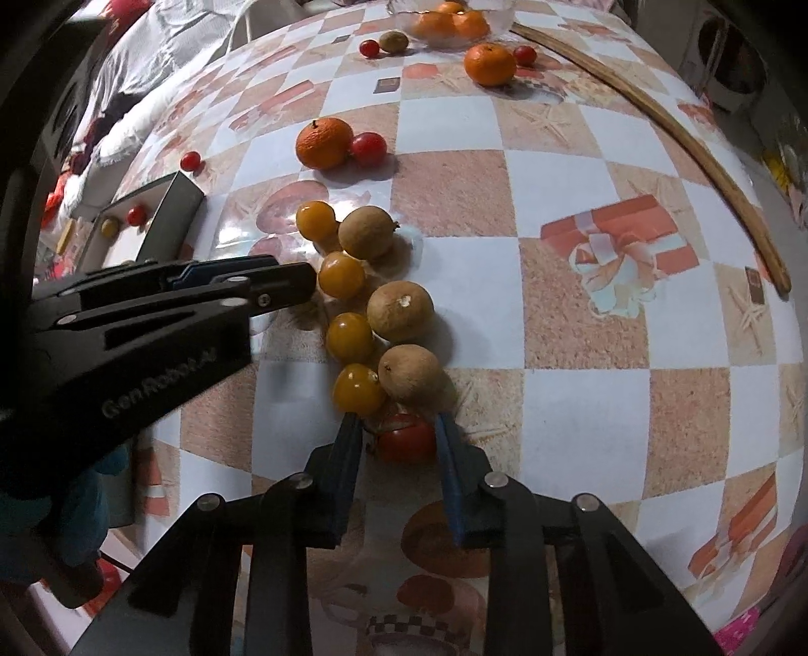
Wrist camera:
Measured across, the tan fruit at (399, 308) comes to 2.7 centimetres.
Relative to the camera, the orange at (323, 142) sits at a depth of 14.7 centimetres.
The tan fruit at (399, 308) lies at a distance from the orange at (323, 142) of about 11.5 centimetres.
Along the camera's viewing axis, the red tomato at (368, 147) is 14.9 centimetres out.
